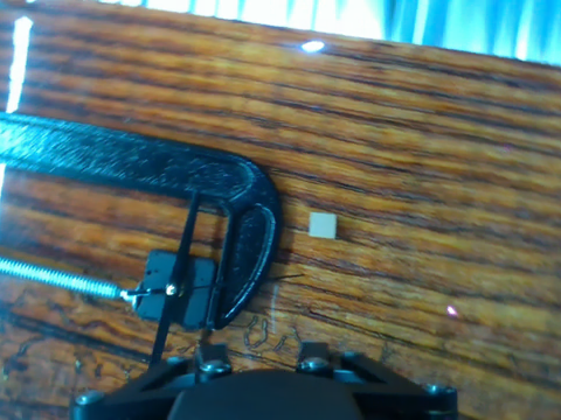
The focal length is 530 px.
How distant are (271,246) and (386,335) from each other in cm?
11.4

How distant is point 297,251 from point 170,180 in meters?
0.12

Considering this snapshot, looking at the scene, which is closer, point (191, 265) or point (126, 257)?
point (191, 265)

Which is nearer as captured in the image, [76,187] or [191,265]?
[191,265]

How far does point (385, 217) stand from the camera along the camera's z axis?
1.361 feet

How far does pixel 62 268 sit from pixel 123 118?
0.13 metres

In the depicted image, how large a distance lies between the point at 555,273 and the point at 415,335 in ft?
0.38

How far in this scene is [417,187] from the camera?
413 millimetres

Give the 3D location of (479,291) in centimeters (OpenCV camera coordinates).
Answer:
(15.3, 6.3, 41.1)

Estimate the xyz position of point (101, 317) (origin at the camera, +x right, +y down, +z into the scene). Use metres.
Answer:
(-0.146, 0.088, 0.431)

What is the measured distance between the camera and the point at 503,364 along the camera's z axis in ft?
1.34

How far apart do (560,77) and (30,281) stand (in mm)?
448

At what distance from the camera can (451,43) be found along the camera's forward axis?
41.0cm

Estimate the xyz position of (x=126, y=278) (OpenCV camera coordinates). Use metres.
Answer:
(-0.125, 0.056, 0.430)

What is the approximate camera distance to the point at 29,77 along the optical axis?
434 mm

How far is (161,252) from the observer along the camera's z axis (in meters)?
0.41

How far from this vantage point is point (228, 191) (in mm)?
410

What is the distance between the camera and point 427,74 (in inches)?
16.18

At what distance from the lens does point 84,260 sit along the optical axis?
1.416ft

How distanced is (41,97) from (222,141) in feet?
0.51
